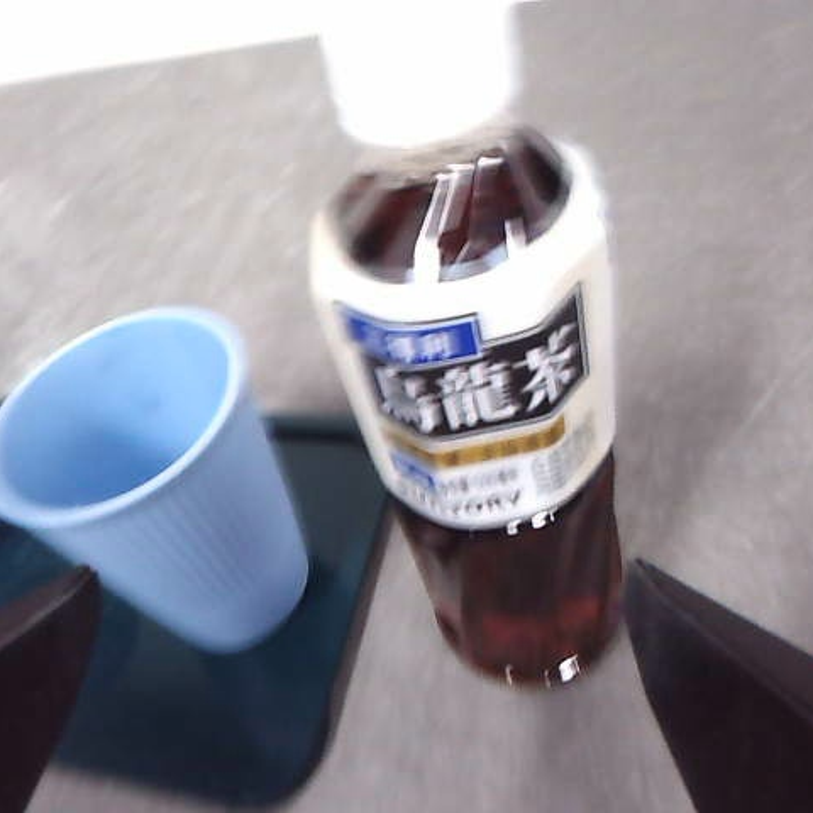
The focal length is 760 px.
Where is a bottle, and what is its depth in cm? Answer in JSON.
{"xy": [461, 270], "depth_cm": 13.7}
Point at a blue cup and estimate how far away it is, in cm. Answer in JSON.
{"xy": [127, 453], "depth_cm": 27.3}
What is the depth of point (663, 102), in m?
0.459
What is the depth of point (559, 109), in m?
0.483
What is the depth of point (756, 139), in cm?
41.5
